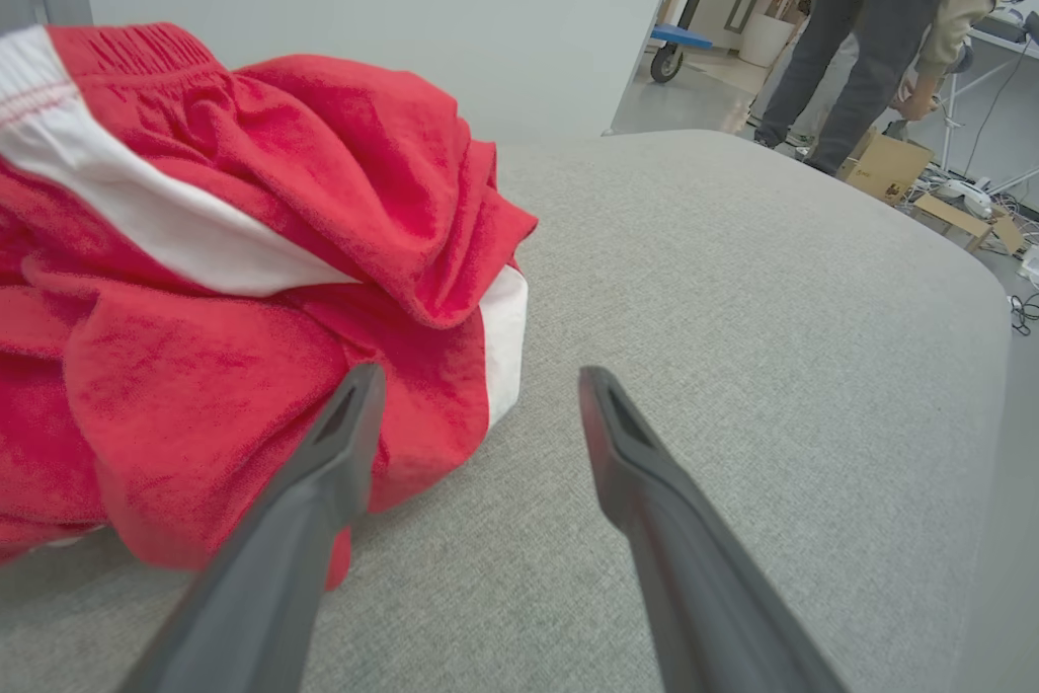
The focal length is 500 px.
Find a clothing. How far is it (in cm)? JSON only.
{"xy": [223, 231], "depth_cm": 12.0}
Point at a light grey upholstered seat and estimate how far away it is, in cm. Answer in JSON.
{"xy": [794, 322], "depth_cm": 33.8}
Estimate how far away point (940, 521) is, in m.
0.244
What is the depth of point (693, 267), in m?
0.360
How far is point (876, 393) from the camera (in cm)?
30.4
